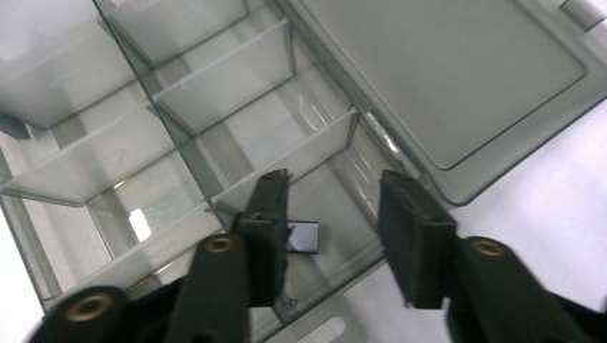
Measured in 3D, the distance from the surface at (x=329, y=287) to the surface at (x=530, y=27) is 17.1 cm.
For the surface at (x=530, y=27) versus the surface at (x=428, y=249), closer to the camera is the surface at (x=428, y=249).
From where the picture was taken, the surface at (x=25, y=33) is about 18.1 cm away.
